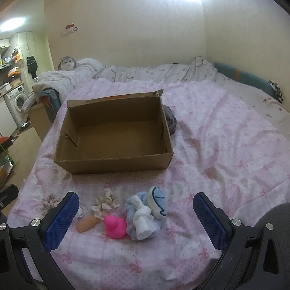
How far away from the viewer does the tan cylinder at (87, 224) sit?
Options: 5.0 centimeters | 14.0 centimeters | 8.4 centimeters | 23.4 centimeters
23.4 centimeters
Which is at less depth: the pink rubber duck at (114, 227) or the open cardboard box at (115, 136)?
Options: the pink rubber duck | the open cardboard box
the pink rubber duck
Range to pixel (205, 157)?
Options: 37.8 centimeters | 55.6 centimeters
37.8 centimeters
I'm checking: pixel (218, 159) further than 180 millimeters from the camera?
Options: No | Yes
Yes
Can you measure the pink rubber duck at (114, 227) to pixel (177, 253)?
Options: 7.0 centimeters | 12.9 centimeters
12.9 centimeters
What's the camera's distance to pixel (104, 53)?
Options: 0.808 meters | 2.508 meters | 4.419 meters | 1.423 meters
1.423 meters
